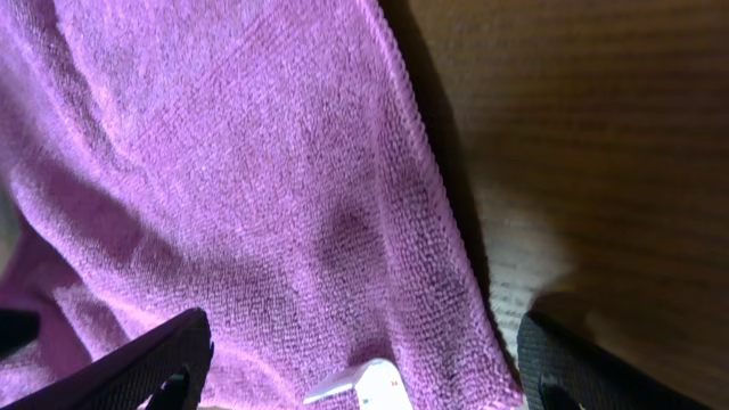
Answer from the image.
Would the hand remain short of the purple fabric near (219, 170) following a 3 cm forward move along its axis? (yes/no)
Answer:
Yes
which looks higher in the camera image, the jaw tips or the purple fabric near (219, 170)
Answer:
The purple fabric near (219, 170)
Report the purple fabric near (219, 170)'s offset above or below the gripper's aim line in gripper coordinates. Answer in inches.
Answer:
1.0 in up
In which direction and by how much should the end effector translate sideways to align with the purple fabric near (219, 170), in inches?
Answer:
2.1 in to the left
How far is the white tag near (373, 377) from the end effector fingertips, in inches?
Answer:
1.0 in
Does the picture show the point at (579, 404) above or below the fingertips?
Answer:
Below
